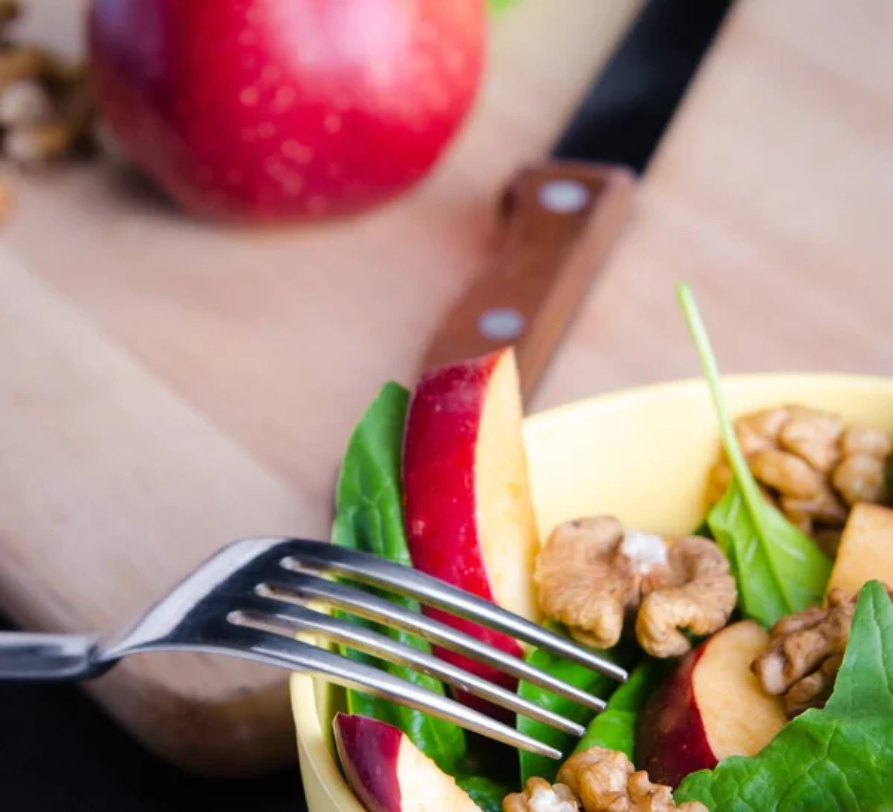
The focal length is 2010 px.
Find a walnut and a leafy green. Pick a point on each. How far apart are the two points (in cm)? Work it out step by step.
Walnut: at (633, 585), depth ≈ 31.1 cm
Leafy green: at (389, 542), depth ≈ 31.3 cm
Difference in the image plane ≈ 3.8 cm
Depth difference = 31.3 − 31.1 = 0.2 cm
Distance = √(difference in the image plane² + depth difference²) = √(3.8² + 0.2²) = 3.8 cm
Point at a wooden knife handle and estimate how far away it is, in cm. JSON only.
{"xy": [538, 263], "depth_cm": 44.2}
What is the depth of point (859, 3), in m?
0.531
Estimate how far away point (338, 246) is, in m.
0.483
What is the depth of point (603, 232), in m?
0.457
